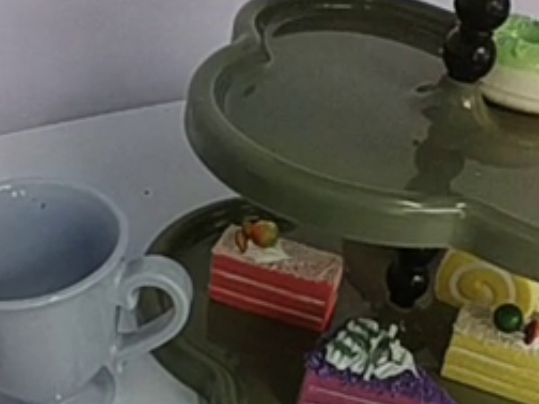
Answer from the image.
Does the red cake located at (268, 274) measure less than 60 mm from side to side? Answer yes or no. Yes.
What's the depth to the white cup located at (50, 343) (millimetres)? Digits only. 270
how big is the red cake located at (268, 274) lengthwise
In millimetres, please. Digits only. 66
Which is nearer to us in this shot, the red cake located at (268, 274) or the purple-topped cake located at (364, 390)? purple-topped cake
